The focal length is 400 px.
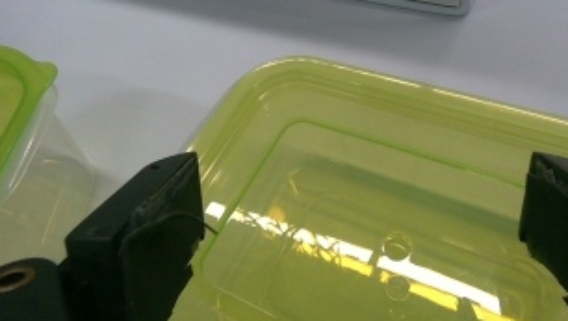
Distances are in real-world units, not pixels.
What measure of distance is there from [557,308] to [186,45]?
232mm

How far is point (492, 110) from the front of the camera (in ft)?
0.585

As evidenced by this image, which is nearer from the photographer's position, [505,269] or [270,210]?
[505,269]

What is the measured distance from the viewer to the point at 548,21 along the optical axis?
0.199 m

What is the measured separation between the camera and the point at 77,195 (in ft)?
0.690

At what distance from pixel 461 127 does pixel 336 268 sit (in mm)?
86

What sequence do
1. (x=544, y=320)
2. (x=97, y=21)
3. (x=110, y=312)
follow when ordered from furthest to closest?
1. (x=97, y=21)
2. (x=544, y=320)
3. (x=110, y=312)

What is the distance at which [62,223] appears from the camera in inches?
8.00

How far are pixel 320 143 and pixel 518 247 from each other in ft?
0.311

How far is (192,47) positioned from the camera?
251 mm

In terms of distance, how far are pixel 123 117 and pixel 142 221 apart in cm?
17.3

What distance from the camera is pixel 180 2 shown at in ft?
0.917

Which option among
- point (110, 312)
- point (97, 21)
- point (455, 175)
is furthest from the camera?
point (97, 21)

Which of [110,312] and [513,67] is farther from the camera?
[513,67]

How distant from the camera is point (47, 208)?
8.26 inches

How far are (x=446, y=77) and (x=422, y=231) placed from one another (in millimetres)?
84

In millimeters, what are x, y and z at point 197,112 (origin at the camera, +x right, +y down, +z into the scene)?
(-45, -26, 221)

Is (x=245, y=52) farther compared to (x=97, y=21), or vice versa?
(x=97, y=21)

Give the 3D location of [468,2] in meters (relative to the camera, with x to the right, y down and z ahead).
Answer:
(0.101, -0.086, 0.208)

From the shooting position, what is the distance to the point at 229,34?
25.0cm

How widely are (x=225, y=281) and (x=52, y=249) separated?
0.285 ft

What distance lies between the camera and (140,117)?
0.751ft

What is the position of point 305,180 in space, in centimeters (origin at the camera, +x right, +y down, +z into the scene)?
(1.0, 0.9, 18.3)
